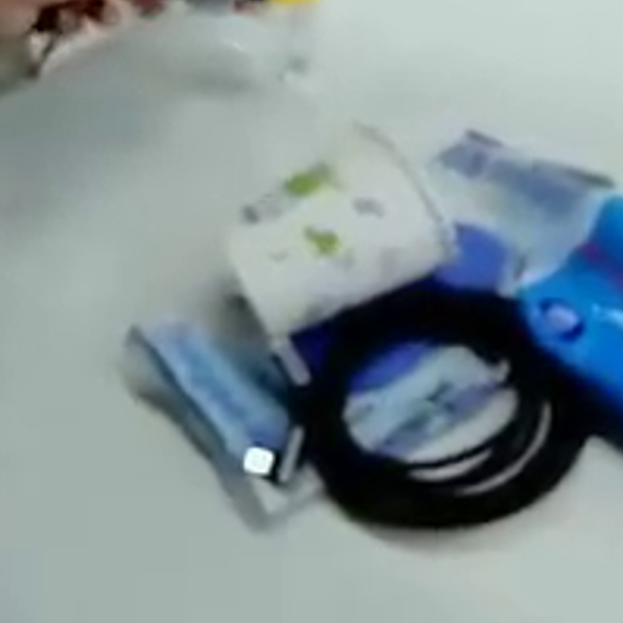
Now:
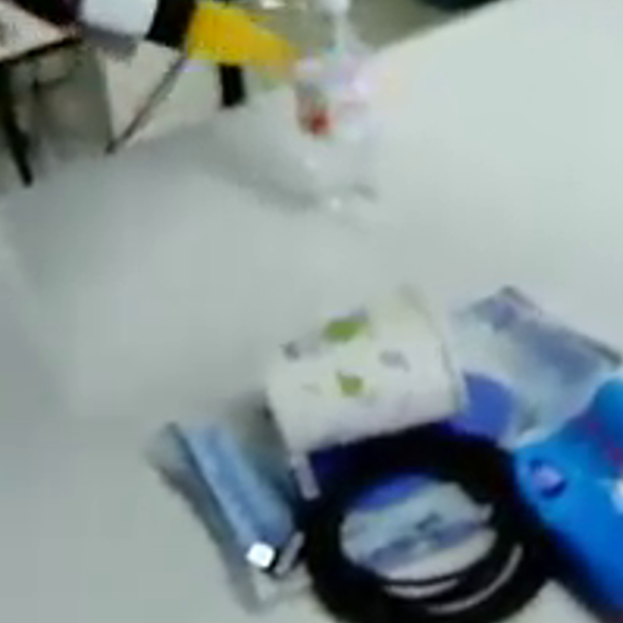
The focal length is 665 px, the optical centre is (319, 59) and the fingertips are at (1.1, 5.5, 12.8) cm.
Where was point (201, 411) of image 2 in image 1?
[164, 308]
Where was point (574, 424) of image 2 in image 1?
[579, 255]
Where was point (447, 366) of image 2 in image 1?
[427, 207]
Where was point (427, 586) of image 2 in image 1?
[452, 465]
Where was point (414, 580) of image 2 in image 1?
[436, 460]
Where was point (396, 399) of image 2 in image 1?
[377, 255]
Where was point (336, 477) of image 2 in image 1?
[327, 357]
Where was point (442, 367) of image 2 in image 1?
[423, 210]
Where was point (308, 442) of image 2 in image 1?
[289, 323]
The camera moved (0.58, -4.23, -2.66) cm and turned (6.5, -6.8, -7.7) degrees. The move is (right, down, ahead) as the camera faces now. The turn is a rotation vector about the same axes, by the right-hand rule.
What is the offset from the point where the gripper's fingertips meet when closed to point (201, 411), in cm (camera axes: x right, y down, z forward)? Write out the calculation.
Same point in image 1: (164, 308)
Lens distortion: too large to triangulate
Depth by eye ≈ 32.4 cm
Right of the camera ≈ -6.5 cm
Down from the camera ≈ 19.4 cm
From the fingertips = (right, down, depth) - fingertips = (-6.5, 19.4, 32.4) - (1.1, 5.5, 12.8) = (-7.6, 13.9, 19.6) cm
Is that point where the fingertips would close? no
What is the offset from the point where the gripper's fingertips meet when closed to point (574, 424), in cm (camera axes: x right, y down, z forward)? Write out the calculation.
Same point in image 1: (579, 255)
Lens distortion: too large to triangulate
Depth by eye ≈ 24.8 cm
Right of the camera ≈ 11.3 cm
Down from the camera ≈ 16.3 cm
From the fingertips = (right, down, depth) - fingertips = (11.3, 16.3, 24.8) - (1.1, 5.5, 12.8) = (10.2, 10.8, 12.0) cm
Is that point where the fingertips would close? no
